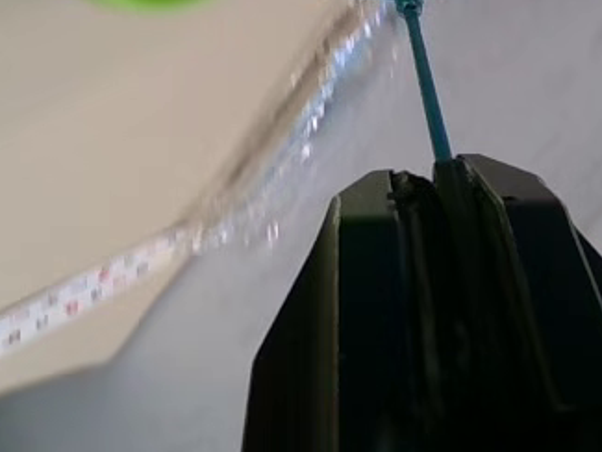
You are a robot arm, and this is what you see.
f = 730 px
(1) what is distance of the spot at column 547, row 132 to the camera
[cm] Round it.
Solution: Roughly 56cm from the viewpoint.
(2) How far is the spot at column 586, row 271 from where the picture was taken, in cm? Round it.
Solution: It's roughly 7cm from the lens.
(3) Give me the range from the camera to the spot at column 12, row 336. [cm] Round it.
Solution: Maybe 52cm.
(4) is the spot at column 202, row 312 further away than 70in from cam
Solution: No
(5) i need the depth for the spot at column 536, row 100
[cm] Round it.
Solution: The depth is 56cm.
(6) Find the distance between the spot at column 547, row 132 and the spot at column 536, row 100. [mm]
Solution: ~27mm
